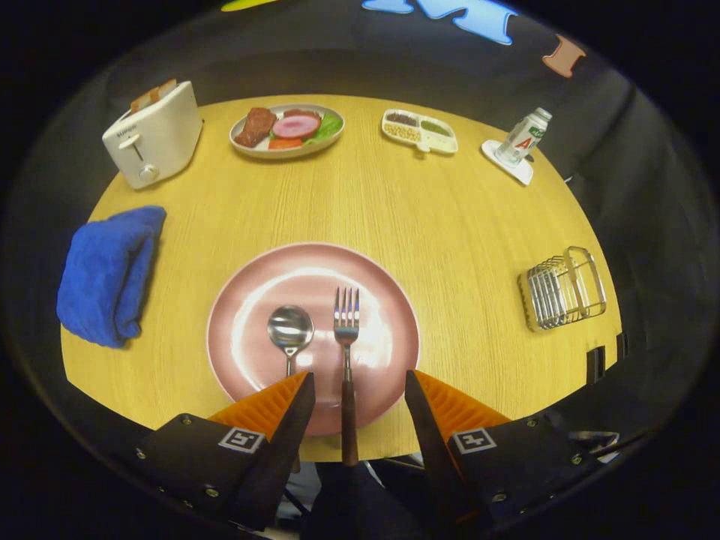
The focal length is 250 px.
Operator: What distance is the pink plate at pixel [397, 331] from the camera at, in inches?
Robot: Around 9.2 inches.
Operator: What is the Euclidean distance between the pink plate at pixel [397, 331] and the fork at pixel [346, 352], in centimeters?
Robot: About 5.5 centimeters apart.
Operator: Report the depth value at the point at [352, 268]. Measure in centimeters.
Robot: 25.4 centimeters from the camera.
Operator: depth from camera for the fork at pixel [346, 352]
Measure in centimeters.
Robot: The fork at pixel [346, 352] sits about 22.1 centimeters away.
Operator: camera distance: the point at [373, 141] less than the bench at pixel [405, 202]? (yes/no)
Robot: no
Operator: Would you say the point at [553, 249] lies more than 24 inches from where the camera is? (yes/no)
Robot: no
